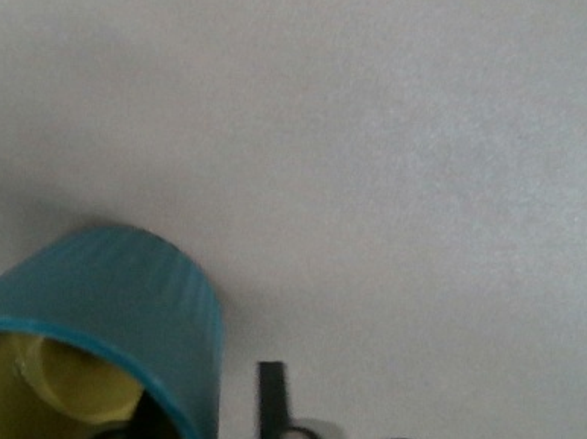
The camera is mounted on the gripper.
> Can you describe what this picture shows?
A blue, ridged, cup-like object with a yellow inside lies on its side on a plain light grey surface, with a small black part poking in at the bottom edge.
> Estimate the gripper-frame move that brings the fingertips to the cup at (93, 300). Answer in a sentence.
My fingers reach the cup at (93, 300) once I move 2.7 cm to the left, 3.5 cm up and 2.3 cm back.
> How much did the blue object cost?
I can't tell its price from the photo.
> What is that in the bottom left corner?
It looks like a blue plastic cup or cap with a ridged outside, lying on its side.
